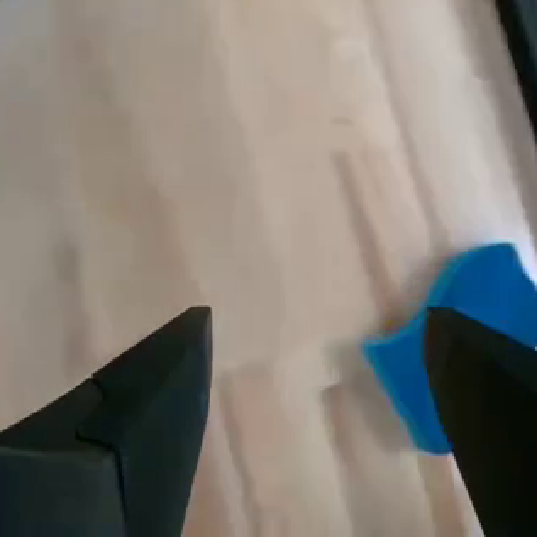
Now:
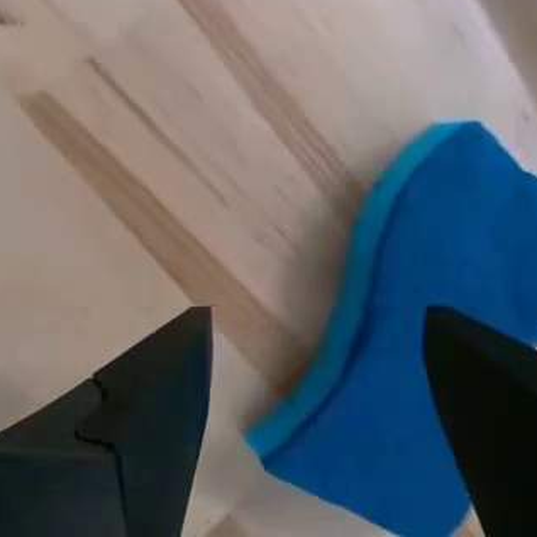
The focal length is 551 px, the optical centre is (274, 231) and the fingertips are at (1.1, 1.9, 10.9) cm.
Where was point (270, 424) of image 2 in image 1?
[382, 332]
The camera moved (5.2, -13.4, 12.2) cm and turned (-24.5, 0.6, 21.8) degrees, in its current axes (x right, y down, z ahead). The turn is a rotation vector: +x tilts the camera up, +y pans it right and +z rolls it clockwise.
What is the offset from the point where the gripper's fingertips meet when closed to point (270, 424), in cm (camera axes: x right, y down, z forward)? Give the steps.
Match in image 1: (382, 332)
Lens distortion: small
With the camera's turn undone = (382, 332) rotated by (24.5, -0.6, -21.8) degrees = (364, 50)
Shift in y = 50 - 424 = -374 px
Pixels from centre = 50 - 231 = -181 px
Depth = (focal length · move down - pixels from centre · move ahead) / shift = (551 · (-13.4) - (-181) · 12.2) / (-374) = (-7383.4 - (-2208.2)) / (-374) = -5175.2 / (-374) = 13.8 cm
Right of the camera = (x - centre x) · depth / focal length = (270 - 274) · 13.8 / 551 = -0.1 cm
Down from the camera = (y - centre y) · depth / focal length = (424 - 231) · 13.8 / 551 = 4.8 cm
From the fingertips = (right, down, depth) - fingertips = (-0.1, 4.8, 13.8) - (1.1, 1.9, 10.9) = (-1.2, 2.9, 2.9) cm
Is that point where the fingertips would close? no
